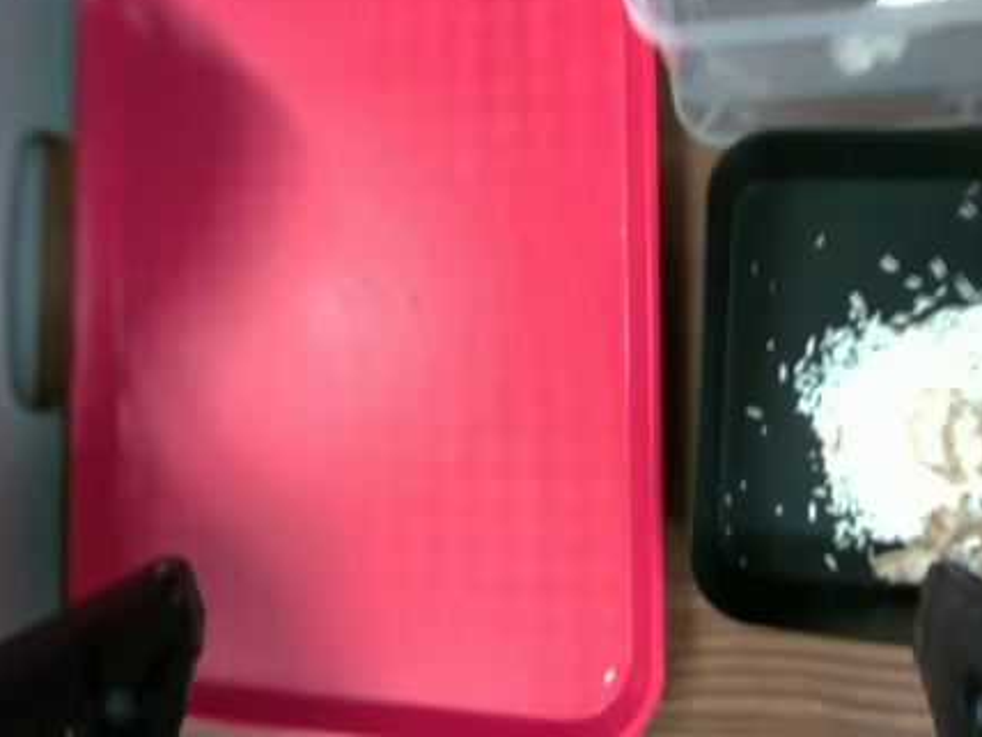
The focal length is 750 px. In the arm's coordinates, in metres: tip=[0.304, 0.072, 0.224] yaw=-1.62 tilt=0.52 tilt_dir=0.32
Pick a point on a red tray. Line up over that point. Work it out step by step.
Red tray: pixel (368, 414)
Spot straight below the gripper: (669, 432)
Gap right in the image ≈ -0.142 m
Gap up in the image ≈ 0.004 m
Image right, in the arm's axes = (cos(yaw), sin(yaw)) = (cos(-1.62), sin(-1.62)) = (-0.049, -0.999)
Image up, in the arm's axes = (-sin(yaw), cos(yaw)) = (0.999, -0.049)
Move = gap right × image right + gap up × image up = -0.142 × (-0.049, -0.999) + 0.004 × (0.999, -0.049) = (0.011, 0.142) m
Target = tip + move = (0.304, 0.072) + (0.011, 0.142) = (0.315, 0.214) m
Distance to move = √(0.011² + 0.142²) = 0.142 m
Lined up to begin with (within 0.02 m)? 0.142 ≥ 0.02, so no
